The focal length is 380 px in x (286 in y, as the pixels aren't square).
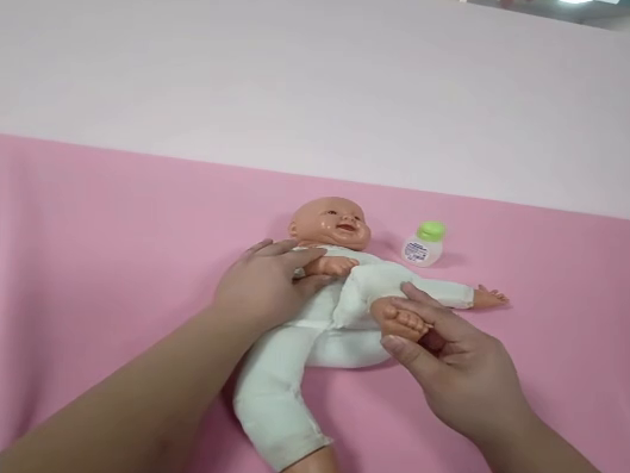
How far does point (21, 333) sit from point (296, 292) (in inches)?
10.92

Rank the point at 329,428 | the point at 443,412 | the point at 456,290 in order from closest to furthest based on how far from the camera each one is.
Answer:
the point at 443,412 < the point at 329,428 < the point at 456,290

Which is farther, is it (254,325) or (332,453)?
(254,325)

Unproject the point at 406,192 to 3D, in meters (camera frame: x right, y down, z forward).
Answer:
(0.221, -0.141, 0.894)

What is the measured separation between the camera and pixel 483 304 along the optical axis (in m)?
0.51

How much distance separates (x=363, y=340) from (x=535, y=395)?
19.6 centimetres

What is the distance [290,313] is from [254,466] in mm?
160

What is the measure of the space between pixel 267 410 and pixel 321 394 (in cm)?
8.1

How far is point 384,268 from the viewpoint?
380 mm

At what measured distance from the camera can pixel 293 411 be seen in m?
0.31

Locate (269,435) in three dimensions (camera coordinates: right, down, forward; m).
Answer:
(-0.034, 0.200, 0.296)

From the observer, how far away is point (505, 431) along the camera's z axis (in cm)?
26.5

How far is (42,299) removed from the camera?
1.454 ft

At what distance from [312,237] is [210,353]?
242 mm

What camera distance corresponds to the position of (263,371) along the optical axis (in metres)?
0.33

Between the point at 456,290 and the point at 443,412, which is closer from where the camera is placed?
the point at 443,412

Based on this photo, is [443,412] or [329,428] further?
[329,428]

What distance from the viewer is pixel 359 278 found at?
0.38 m

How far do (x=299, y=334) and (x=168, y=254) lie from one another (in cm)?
26.9

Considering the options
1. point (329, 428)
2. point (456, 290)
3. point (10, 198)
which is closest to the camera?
point (329, 428)

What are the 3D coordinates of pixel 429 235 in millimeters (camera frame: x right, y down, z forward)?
(173, -3, 560)

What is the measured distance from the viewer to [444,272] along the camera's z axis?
588 millimetres

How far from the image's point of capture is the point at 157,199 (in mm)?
677
